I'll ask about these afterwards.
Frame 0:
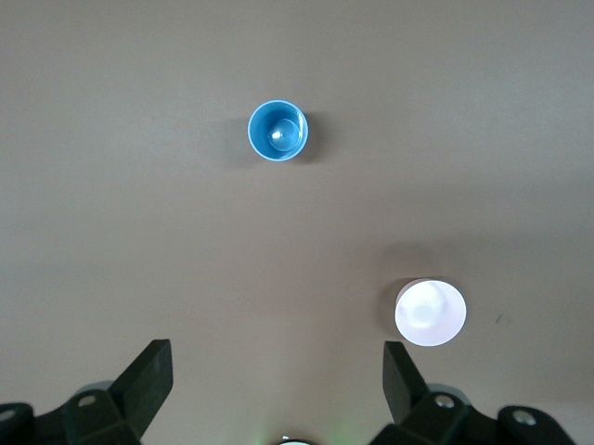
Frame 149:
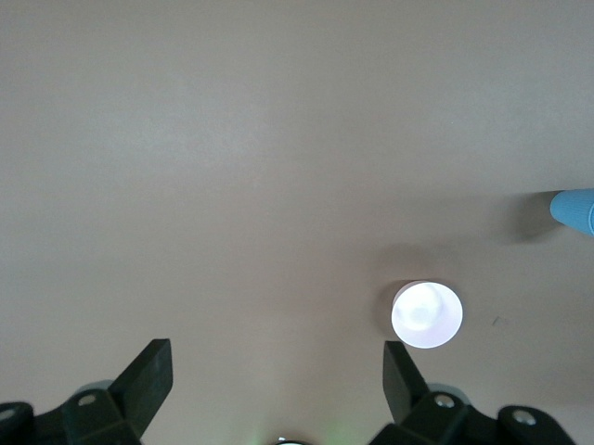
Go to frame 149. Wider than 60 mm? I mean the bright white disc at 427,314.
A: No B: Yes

B

